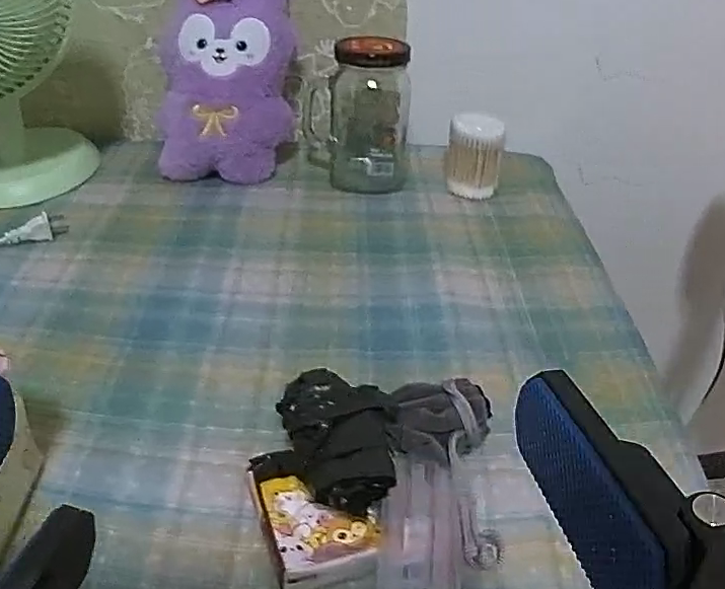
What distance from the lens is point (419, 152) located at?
69.1 centimetres

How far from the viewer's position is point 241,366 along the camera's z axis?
40.0 centimetres

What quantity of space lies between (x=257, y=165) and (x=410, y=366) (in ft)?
0.949

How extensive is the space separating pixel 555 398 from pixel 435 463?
0.222m

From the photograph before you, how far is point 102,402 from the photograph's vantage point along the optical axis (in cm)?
36.1

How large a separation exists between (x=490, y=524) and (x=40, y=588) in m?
0.268

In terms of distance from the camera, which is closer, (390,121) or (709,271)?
(390,121)

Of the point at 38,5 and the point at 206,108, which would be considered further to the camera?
the point at 206,108

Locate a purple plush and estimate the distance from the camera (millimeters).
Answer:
[224, 79], 553 millimeters

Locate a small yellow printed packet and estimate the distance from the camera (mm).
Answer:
(320, 529), 284 mm

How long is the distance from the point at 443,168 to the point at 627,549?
0.602 meters

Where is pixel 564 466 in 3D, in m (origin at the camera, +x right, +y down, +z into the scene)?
(0.035, 0.030, 0.101)

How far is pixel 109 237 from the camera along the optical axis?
1.683 ft

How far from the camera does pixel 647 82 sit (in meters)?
0.663

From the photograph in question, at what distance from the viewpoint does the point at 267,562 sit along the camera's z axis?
28.9 cm

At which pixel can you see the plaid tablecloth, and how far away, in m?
[227,293], 0.463 m

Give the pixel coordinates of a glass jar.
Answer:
(370, 120)

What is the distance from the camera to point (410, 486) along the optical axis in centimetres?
30.1

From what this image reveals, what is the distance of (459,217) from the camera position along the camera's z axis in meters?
0.575

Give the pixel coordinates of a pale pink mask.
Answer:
(422,557)

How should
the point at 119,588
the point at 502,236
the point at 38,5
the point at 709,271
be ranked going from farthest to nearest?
the point at 709,271
the point at 502,236
the point at 38,5
the point at 119,588

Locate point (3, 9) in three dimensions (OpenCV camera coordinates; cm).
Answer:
(-29.2, -22.9, 41.2)
